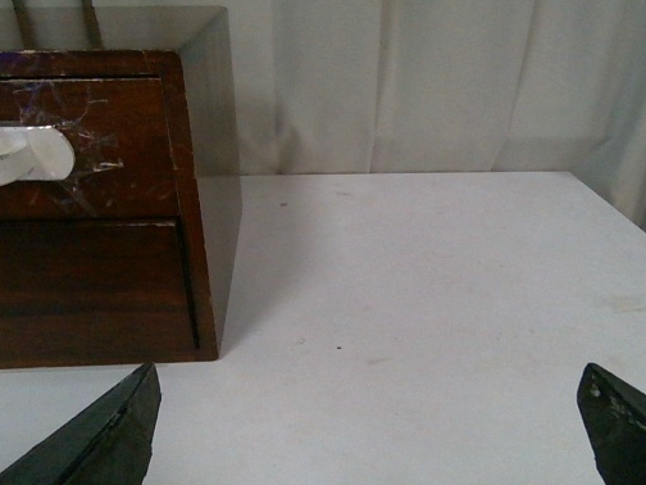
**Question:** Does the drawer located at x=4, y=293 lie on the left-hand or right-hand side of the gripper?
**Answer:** left

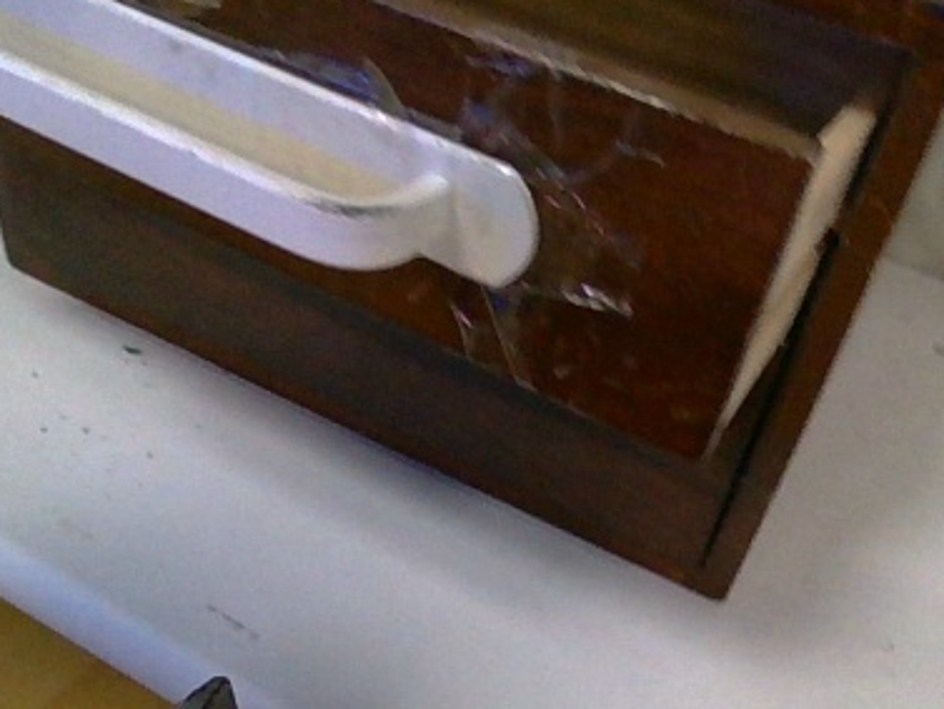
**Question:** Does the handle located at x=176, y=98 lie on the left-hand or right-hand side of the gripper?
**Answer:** left

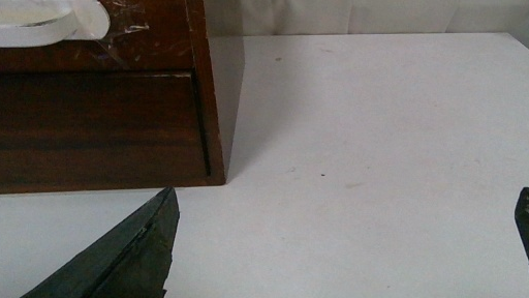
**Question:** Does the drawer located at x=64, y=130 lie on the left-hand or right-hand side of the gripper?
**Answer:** left

